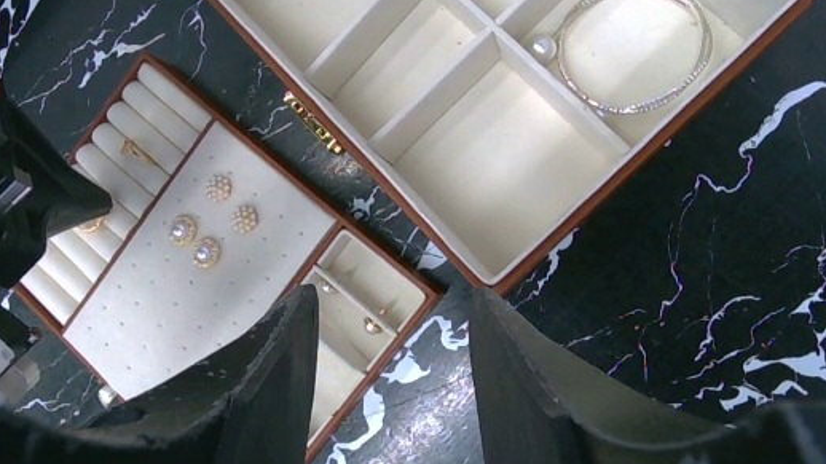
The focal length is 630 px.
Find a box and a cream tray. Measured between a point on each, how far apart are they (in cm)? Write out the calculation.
Box: at (369, 13), depth ≈ 30.1 cm
Cream tray: at (128, 298), depth ≈ 33.7 cm
Gap in the image plane ≈ 19.4 cm
Depth gap = 33.7 - 30.1 = 3.6 cm
Straight-line distance = √(gap in the image plane² + depth gap²) = √(19.4² + 3.6²) = 19.7 cm
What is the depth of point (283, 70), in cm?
28.7
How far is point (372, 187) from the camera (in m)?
0.333
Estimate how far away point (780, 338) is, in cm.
28.1
